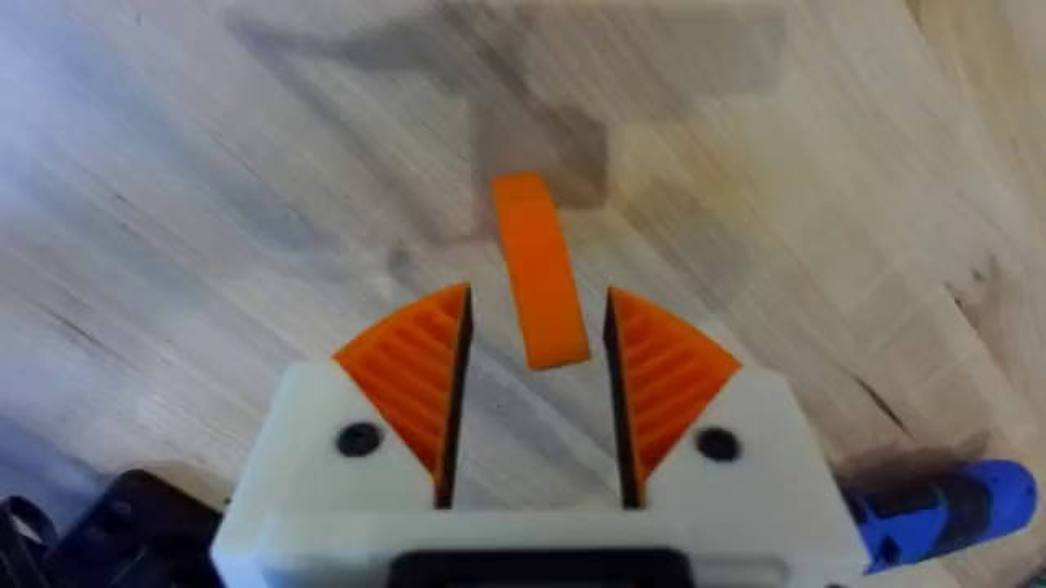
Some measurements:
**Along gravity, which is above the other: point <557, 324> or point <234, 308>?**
Point <557, 324>

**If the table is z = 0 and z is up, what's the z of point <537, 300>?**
7.9 centimetres

